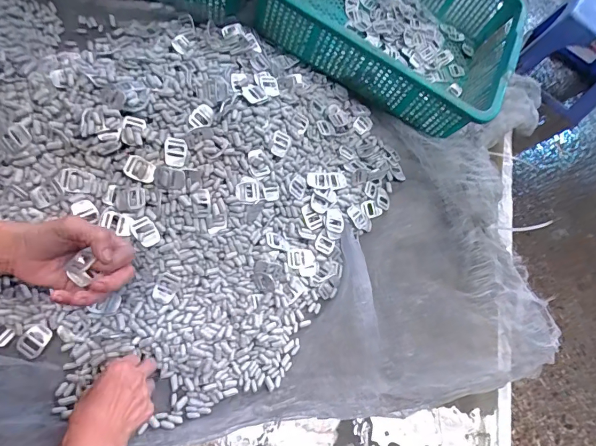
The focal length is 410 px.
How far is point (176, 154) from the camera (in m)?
0.55
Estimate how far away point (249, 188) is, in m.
0.59
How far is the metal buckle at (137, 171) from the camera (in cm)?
53.6
